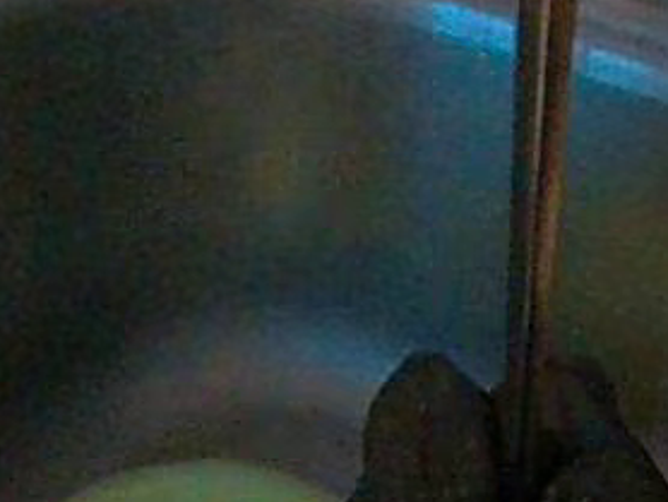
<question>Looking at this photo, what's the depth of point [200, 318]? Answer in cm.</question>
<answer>Roughly 37.5cm.</answer>
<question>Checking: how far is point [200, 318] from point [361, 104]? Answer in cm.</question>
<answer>Roughly 10.1cm.</answer>
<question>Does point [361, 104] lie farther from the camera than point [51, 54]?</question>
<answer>Yes.</answer>
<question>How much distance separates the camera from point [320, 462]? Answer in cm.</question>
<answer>Roughly 36.7cm.</answer>
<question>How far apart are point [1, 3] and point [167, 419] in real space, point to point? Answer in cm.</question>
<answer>Roughly 15.7cm.</answer>
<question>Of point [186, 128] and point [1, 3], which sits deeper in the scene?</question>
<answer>Point [186, 128].</answer>
